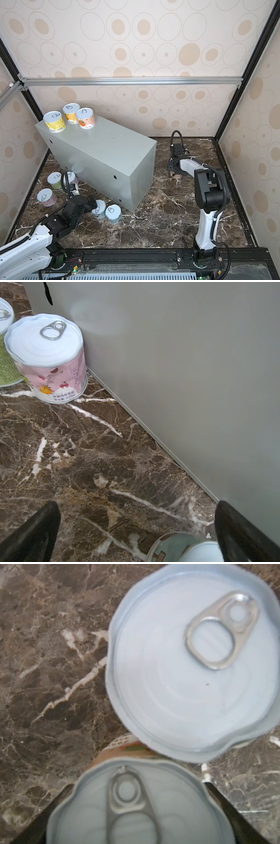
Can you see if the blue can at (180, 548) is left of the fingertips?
No.

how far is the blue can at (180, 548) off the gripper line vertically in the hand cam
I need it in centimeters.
Down by 5 cm.

